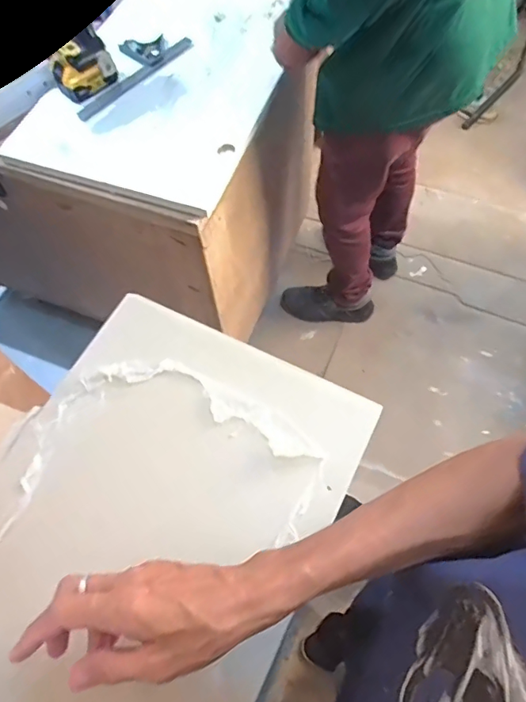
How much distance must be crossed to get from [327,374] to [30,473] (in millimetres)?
1315

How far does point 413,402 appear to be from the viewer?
1.59 m

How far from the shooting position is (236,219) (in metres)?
1.07

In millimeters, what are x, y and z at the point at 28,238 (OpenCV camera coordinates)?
(-598, -285, 1250)

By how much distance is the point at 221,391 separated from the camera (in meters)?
0.50

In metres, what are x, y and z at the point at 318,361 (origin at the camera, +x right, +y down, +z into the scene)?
(0.196, 0.038, 1.724)

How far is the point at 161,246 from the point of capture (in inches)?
40.29

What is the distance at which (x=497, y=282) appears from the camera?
1.78 meters

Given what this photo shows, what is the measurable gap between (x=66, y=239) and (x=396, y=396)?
3.567ft

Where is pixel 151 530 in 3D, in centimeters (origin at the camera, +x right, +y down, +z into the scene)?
(-11.5, 18.5, 50.7)

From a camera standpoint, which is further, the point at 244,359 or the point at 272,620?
the point at 244,359

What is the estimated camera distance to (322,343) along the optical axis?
173.3 centimetres

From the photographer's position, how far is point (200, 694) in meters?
0.40

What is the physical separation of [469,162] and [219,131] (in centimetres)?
140.1

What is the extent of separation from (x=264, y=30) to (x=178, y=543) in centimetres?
103.7

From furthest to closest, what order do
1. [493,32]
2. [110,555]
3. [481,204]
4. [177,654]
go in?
[481,204] → [493,32] → [110,555] → [177,654]

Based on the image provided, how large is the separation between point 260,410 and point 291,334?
1273 millimetres

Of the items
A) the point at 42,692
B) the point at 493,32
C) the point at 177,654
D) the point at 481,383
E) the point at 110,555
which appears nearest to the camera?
the point at 177,654

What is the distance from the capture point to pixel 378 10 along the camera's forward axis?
68.0cm

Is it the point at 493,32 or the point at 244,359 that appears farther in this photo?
the point at 493,32

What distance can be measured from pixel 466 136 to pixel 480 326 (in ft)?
2.79

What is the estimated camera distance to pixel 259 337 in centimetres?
174.6
